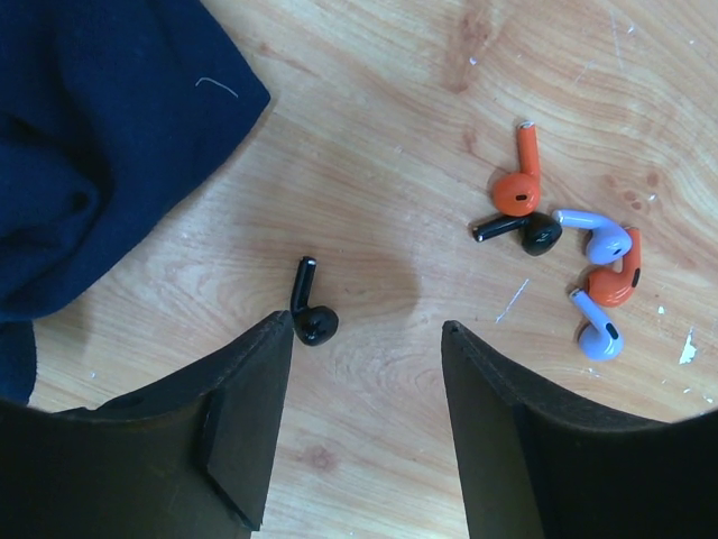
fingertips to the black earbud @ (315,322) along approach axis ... 0.7 centimetres.
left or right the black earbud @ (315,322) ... Left.
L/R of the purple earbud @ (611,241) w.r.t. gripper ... Right.
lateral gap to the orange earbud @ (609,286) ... Right 9.6 centimetres.
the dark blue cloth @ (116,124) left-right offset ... Left 6.1 centimetres.
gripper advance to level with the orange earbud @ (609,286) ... 2.6 centimetres.
